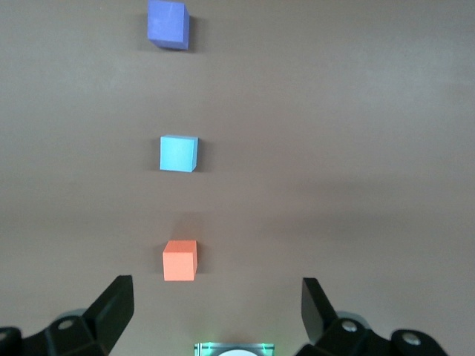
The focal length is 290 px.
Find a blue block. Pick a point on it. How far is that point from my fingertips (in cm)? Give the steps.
Where the fingertips would meet: at (220, 283), depth ≈ 16.4 cm
Blue block: at (179, 153), depth ≈ 52.5 cm
Ahead = object depth − fingertip depth = 52.5 − 16.4 = 36.1 cm
Right of the fingertips ≈ -9.9 cm
Down from the fingertips ≈ -10.6 cm
Total distance = √(ahead² + right² + down²) = √(36.1² + (-9.9)² + (-10.6)²) = 38.9 cm
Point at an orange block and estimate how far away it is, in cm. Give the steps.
Position in the image: (179, 261)
Opposite edges: (179, 240), (179, 280)
Span in pixels = 280 − 240 = 40 px
Real span ≈ 8.3 cm
Distance from the camera = focal length × real span / span in pixels = 290 × 8.3 / 40 = 60.2 cm
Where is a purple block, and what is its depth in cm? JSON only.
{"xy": [167, 24], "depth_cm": 47.6}
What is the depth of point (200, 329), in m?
0.681
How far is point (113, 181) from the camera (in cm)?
59.3
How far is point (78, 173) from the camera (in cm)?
58.7
